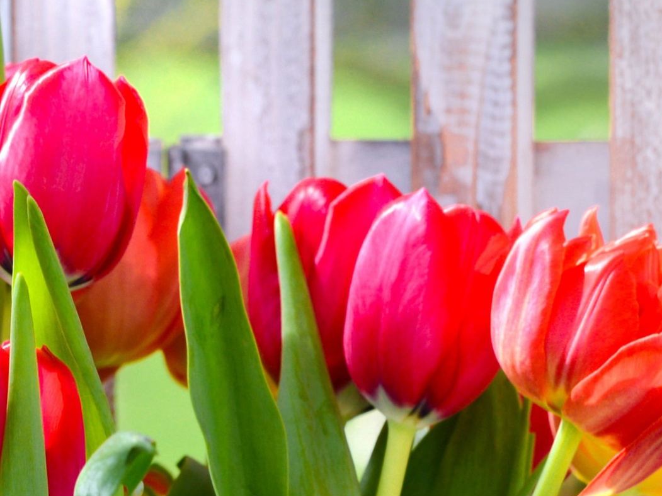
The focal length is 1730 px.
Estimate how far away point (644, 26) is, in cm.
77.5
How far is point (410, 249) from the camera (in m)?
0.52
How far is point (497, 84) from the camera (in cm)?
78.3
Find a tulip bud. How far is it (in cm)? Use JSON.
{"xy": [424, 309], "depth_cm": 52.0}
